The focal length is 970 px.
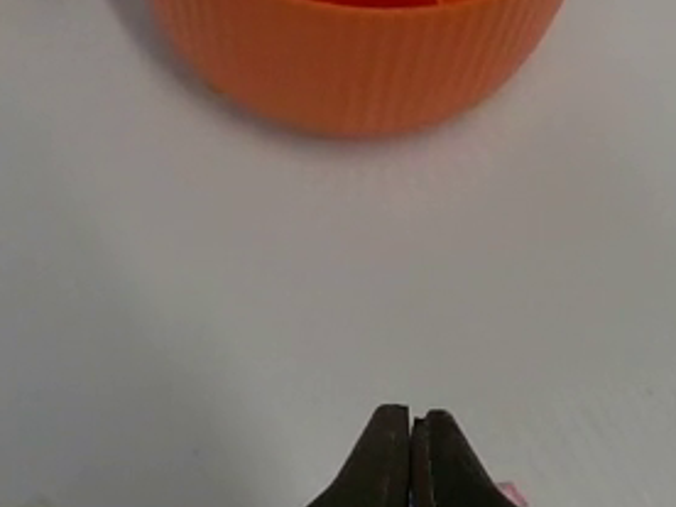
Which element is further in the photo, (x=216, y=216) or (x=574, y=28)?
(x=574, y=28)

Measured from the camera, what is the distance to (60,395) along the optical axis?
29.7cm

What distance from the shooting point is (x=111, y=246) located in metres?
0.32

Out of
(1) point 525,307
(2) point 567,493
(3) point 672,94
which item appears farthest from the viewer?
(3) point 672,94

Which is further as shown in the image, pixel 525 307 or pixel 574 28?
pixel 574 28

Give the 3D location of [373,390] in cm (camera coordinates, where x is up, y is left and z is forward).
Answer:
(-4.3, -1.2, 30.4)

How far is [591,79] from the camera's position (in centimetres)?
34.9

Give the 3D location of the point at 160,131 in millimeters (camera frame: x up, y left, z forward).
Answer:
(40, 58, 330)

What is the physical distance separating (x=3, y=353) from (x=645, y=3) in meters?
0.26

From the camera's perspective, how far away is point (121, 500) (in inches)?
11.32

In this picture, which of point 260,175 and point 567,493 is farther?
point 260,175

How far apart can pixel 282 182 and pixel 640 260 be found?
0.12m

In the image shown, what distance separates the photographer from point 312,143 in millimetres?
332

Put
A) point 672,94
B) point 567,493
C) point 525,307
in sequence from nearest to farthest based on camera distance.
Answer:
point 567,493 → point 525,307 → point 672,94

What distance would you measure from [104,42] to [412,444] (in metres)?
0.25

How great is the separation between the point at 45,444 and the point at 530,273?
16.2 cm

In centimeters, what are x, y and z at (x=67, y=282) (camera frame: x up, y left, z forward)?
(-1.0, 8.4, 31.0)

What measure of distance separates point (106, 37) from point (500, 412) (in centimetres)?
18.4

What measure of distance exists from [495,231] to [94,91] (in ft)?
0.47

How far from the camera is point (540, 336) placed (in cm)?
31.3

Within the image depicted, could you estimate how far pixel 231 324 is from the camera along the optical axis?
0.31 meters

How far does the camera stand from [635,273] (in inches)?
12.73

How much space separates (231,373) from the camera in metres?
0.30
